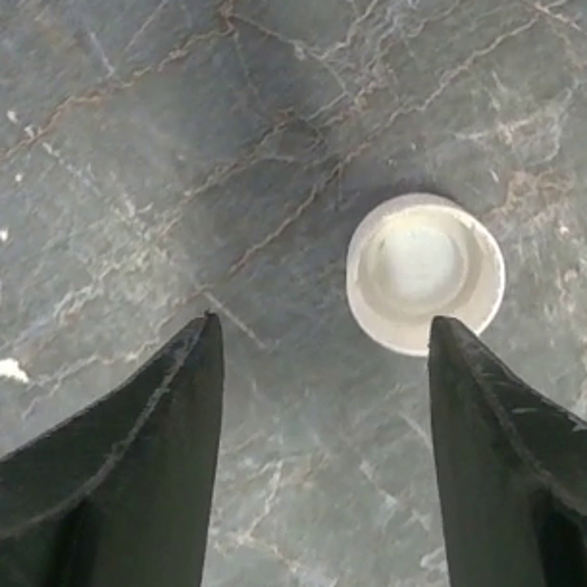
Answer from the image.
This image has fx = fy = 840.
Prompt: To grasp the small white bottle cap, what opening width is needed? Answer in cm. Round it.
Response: 3 cm

